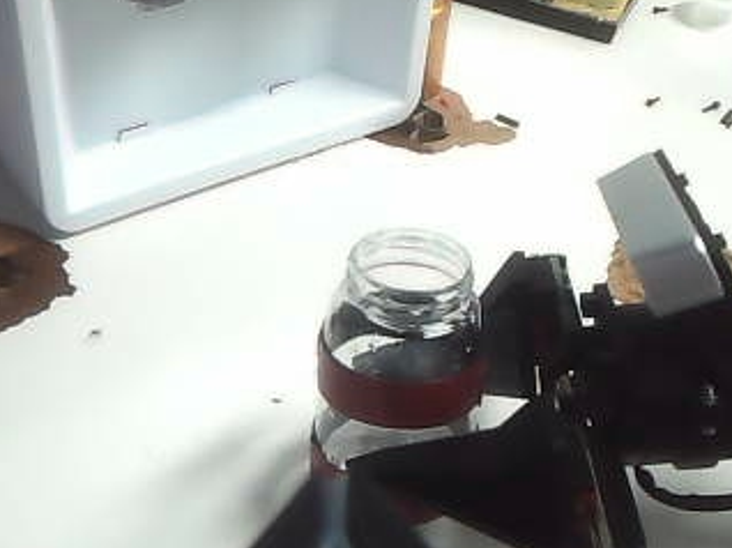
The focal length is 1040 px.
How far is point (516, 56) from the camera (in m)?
0.758
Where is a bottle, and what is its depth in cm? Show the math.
Location: (401, 369)
Endpoints: (399, 231), (399, 445)
Apparent size = 445 - 231 = 214 px
Physical size ≈ 8.0 cm
Depth = focal length · physical size / apparent size = 1040 · 8.0 / 214 = 38.9 cm
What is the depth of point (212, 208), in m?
0.603
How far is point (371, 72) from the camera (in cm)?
67.1
